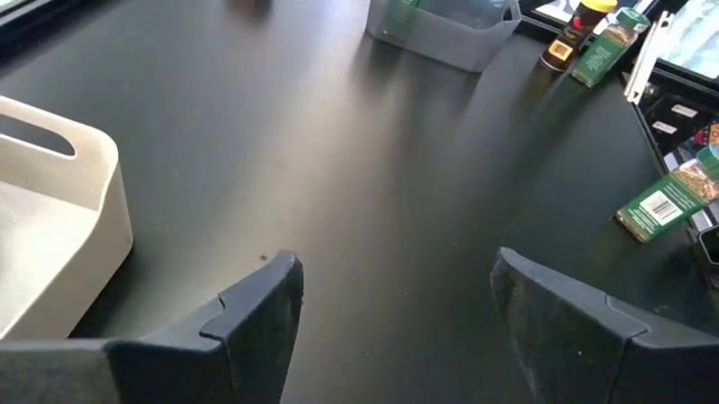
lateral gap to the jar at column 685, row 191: Right: 30 centimeters.
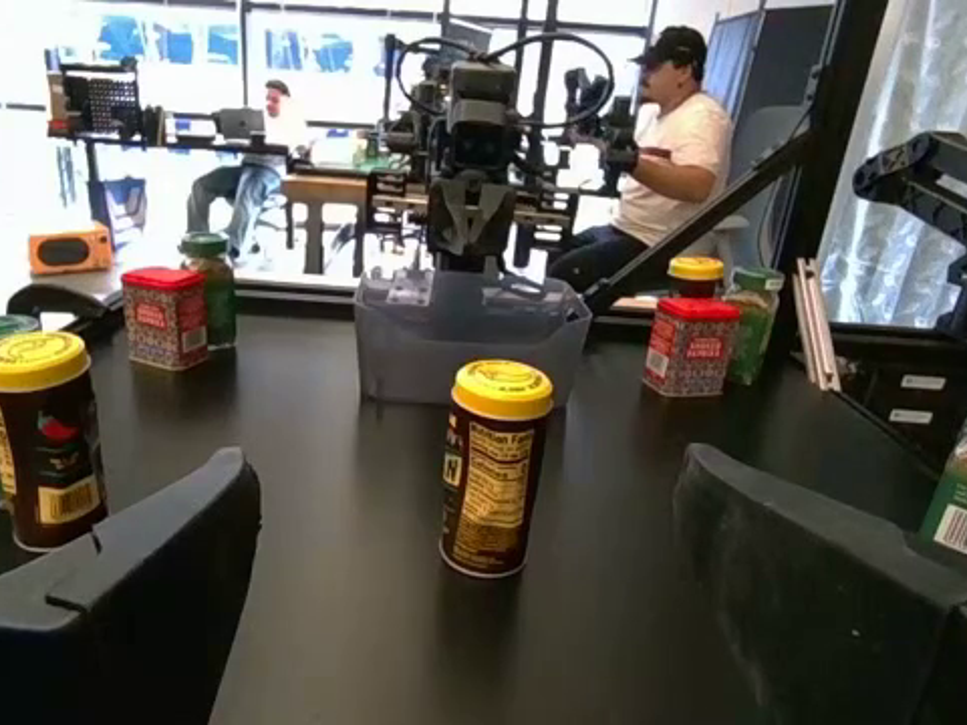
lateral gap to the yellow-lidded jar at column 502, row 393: Right: 4 centimeters.
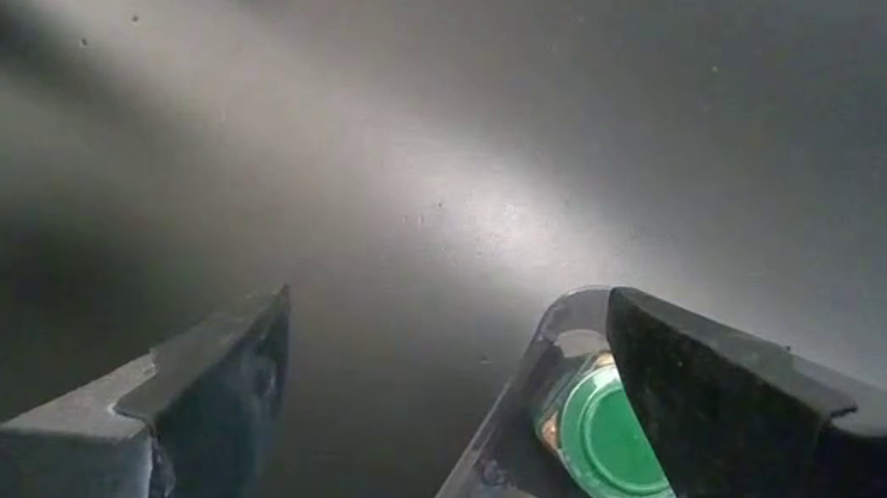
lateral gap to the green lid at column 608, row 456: Right: 5 centimeters.
